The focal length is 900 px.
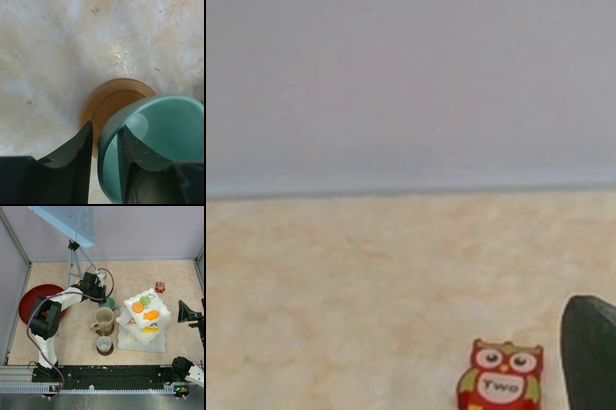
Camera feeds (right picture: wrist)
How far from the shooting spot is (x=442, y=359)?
657 mm

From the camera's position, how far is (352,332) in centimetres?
68.8

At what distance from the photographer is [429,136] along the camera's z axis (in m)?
0.825

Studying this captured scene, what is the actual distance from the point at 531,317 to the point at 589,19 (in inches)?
9.84

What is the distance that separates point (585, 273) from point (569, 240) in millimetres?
45

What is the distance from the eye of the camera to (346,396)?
25.08 inches

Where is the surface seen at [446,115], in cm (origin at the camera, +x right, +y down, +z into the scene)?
(2.9, -8.0, 81.0)

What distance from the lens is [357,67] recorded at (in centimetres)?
78.8

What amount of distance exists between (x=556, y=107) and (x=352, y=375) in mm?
305

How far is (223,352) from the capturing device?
680 mm

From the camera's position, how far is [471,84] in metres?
0.791

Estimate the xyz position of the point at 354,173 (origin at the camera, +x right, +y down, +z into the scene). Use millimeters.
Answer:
(-55, -30, 855)

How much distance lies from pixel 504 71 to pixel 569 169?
0.115m

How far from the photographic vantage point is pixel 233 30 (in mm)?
776

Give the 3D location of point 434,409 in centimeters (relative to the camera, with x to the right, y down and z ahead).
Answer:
(1.4, 13.9, 62.2)

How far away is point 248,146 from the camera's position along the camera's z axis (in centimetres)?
84.5

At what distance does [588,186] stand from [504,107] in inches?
4.29
